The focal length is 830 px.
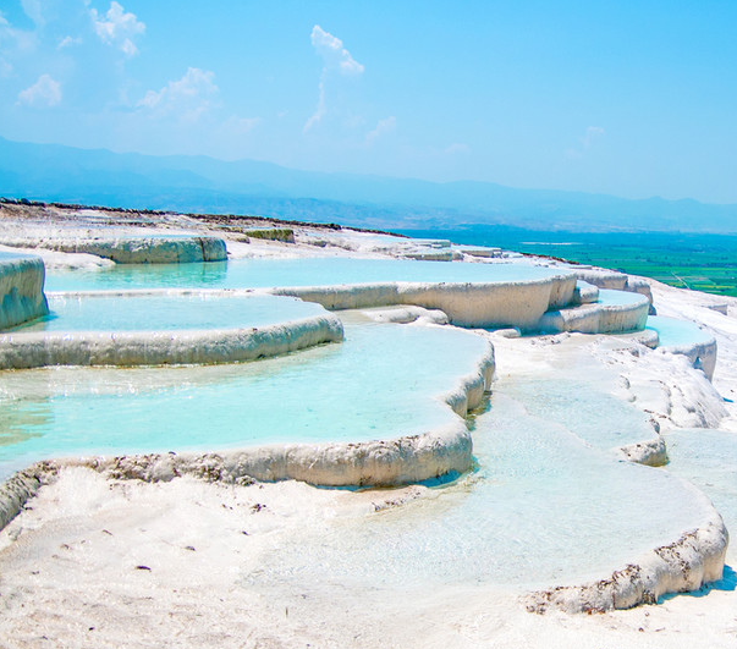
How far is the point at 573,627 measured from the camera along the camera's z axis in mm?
2662

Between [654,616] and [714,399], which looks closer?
[654,616]

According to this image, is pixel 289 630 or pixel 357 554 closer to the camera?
pixel 289 630

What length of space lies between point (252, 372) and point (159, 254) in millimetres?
5460

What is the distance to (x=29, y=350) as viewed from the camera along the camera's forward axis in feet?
17.3

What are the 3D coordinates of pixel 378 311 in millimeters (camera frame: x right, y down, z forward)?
(94, -130, 8078)

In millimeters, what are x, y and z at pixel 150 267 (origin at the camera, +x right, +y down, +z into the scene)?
(-2642, -697, 10120)

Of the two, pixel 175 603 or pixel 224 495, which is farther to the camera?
pixel 224 495

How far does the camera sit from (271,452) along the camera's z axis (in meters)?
3.72

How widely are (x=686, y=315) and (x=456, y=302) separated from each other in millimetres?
7814

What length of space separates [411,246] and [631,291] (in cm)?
376

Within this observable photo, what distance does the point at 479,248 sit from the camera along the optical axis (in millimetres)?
16891

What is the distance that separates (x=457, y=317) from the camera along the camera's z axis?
8.97 metres

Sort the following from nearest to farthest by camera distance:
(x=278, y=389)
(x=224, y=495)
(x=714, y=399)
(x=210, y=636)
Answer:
1. (x=210, y=636)
2. (x=224, y=495)
3. (x=278, y=389)
4. (x=714, y=399)

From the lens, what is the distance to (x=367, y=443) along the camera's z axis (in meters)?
3.87

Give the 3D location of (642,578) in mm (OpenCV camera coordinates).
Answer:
(1008, 936, 3066)

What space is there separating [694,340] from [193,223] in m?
9.11

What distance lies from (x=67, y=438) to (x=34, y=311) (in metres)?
2.70

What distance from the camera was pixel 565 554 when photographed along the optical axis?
3256mm

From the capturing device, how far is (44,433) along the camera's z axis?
12.9 feet

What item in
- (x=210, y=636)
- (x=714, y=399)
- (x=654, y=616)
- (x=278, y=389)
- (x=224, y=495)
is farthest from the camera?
(x=714, y=399)

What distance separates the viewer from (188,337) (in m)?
5.51

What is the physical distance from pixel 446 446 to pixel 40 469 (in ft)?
6.04
